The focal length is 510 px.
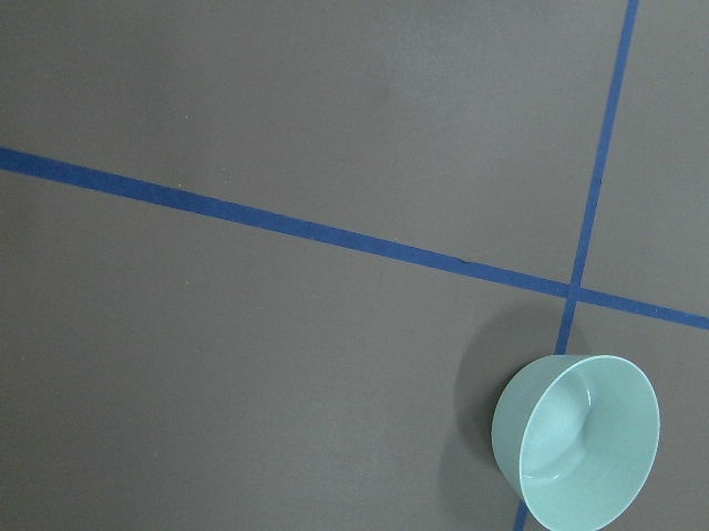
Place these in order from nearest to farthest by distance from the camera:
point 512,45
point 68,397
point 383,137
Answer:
point 68,397 → point 383,137 → point 512,45

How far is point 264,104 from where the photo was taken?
0.917 feet

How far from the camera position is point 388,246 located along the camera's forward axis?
0.313m

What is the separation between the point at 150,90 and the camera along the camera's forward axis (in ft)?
0.849

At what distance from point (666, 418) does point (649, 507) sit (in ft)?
0.246

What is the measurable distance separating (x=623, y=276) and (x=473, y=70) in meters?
0.192

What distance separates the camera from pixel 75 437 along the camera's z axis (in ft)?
0.857

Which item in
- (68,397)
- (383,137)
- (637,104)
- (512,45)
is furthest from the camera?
(637,104)

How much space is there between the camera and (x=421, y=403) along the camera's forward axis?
332 mm

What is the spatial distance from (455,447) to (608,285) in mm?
165

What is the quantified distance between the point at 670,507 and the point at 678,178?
27.4cm

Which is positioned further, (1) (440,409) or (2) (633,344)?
(2) (633,344)

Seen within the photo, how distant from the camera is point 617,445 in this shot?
36.8 cm

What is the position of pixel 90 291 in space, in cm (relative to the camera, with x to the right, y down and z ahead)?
(-13.2, 1.2, 25.7)

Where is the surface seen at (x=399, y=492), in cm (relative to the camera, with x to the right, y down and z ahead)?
(2.9, 14.6, 33.3)

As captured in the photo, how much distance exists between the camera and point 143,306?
0.267 meters

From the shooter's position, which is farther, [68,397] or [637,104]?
[637,104]

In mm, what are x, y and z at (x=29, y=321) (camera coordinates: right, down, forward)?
(-158, 26, 249)

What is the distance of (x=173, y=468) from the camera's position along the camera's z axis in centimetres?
28.0

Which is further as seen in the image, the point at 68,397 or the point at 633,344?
the point at 633,344

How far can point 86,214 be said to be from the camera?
0.254m

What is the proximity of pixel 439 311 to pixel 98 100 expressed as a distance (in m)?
0.226

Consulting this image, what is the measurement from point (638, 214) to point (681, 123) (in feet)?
0.266
